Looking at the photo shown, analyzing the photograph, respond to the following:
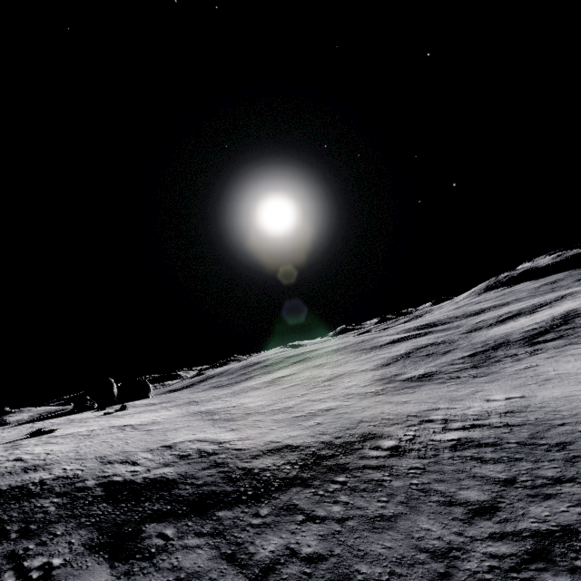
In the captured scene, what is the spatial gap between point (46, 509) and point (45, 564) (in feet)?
17.3

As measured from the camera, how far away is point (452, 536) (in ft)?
32.5

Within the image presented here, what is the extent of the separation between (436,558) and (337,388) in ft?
89.9

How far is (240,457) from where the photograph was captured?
67.0 feet

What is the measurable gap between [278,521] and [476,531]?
7.77m

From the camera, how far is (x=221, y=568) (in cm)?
1094

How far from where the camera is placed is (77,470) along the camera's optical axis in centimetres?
2091

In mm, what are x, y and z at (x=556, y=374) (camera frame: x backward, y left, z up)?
(-21422, -19581, -6192)

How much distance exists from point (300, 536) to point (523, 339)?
35720mm

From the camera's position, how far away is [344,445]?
62.0 ft

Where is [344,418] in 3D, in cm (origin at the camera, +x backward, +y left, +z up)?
(-2397, -446, -1052)

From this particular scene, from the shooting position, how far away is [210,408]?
42156 millimetres

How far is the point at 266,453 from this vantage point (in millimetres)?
20297

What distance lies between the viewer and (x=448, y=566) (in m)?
8.89

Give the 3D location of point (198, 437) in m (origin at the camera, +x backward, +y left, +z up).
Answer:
(-26.16, 8.30, -13.20)

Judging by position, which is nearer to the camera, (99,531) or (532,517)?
(532,517)

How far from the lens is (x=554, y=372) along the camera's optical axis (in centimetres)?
2191

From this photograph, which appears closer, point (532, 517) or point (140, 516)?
point (532, 517)

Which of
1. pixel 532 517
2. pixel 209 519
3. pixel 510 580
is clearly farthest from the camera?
pixel 209 519

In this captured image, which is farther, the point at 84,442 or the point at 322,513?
the point at 84,442

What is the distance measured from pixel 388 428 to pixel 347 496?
736cm

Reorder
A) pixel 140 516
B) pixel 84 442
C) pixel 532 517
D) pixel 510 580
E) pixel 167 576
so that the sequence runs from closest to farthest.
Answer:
pixel 510 580 < pixel 532 517 < pixel 167 576 < pixel 140 516 < pixel 84 442

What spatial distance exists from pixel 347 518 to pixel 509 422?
430 inches
